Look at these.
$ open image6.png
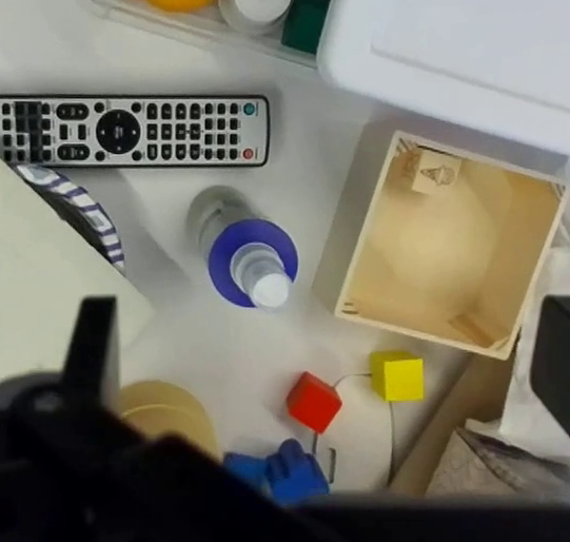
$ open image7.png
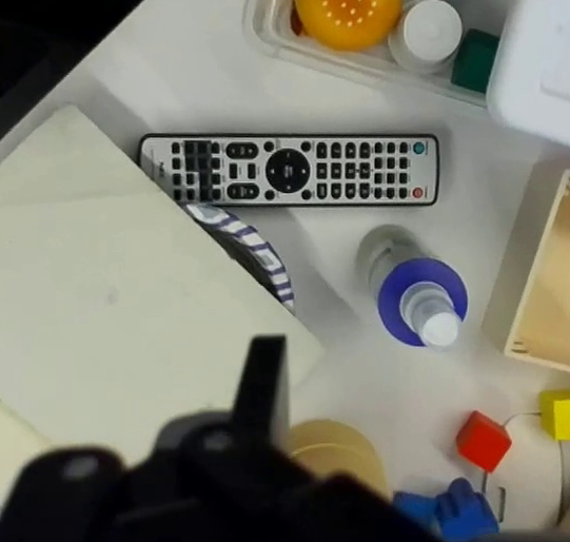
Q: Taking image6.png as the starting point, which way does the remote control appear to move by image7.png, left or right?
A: Right
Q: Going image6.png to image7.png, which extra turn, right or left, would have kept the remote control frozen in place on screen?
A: Right
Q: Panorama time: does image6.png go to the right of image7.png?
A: Yes
